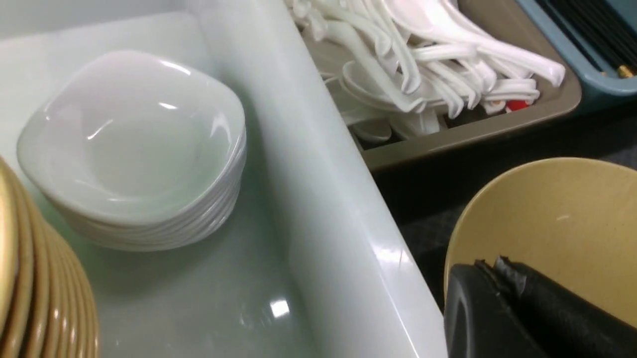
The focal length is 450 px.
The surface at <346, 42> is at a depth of 36.4 centimeters.
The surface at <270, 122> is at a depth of 29.2 centimeters.
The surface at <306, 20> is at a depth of 38.3 centimeters.
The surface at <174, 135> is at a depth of 31.4 centimeters.
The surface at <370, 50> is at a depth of 36.6 centimeters.
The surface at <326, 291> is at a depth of 26.8 centimeters.
